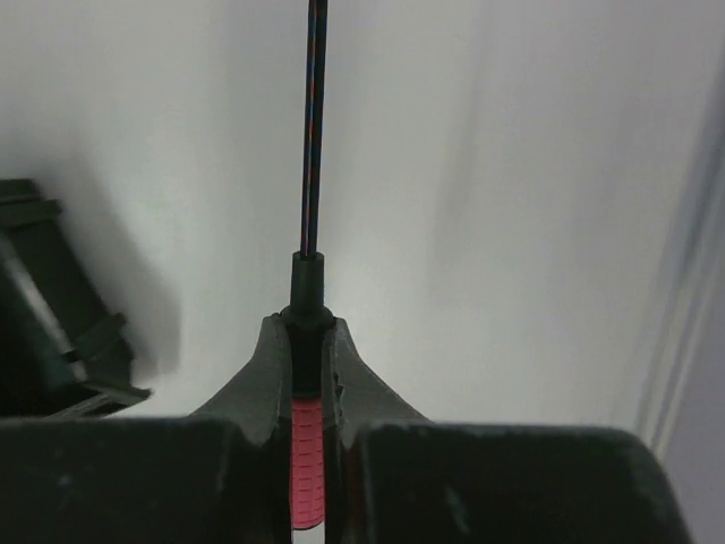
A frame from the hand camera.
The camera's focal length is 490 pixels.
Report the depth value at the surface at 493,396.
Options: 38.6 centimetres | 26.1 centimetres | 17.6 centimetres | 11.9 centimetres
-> 38.6 centimetres
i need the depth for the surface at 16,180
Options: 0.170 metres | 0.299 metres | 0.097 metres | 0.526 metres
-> 0.299 metres
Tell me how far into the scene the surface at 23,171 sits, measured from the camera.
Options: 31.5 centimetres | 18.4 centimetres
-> 31.5 centimetres
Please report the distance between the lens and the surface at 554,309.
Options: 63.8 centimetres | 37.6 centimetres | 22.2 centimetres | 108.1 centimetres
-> 37.6 centimetres
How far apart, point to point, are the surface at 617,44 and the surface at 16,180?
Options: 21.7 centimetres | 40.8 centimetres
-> 40.8 centimetres
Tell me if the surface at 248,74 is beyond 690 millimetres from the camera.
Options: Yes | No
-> No
